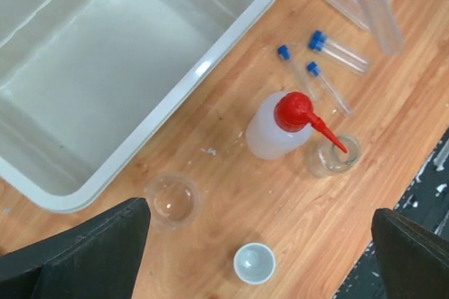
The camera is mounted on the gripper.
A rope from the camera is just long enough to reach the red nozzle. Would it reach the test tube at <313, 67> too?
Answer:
No.
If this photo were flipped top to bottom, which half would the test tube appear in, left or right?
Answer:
Right.
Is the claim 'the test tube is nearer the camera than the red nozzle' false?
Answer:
Yes.
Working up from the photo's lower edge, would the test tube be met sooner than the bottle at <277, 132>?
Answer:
No.
